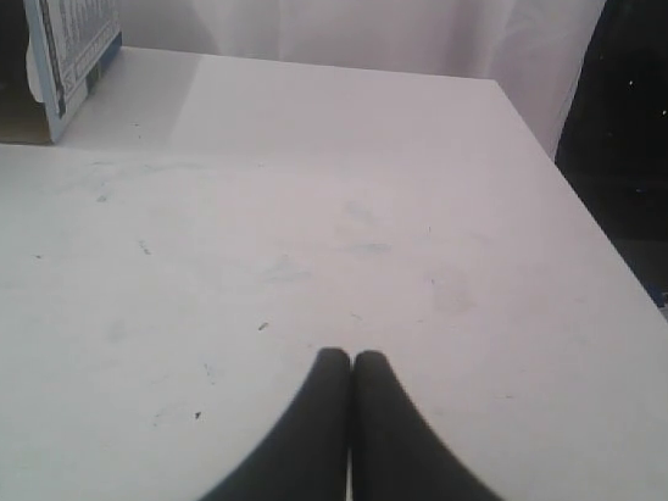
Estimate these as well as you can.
What's the range from the camera to the point at 37,107, in inches?
18.5 in.

What's the range from the camera to the point at 664,123, in inches?
84.8 in.

What's the range from the camera to the point at 168,351, in inches?
13.2 in.

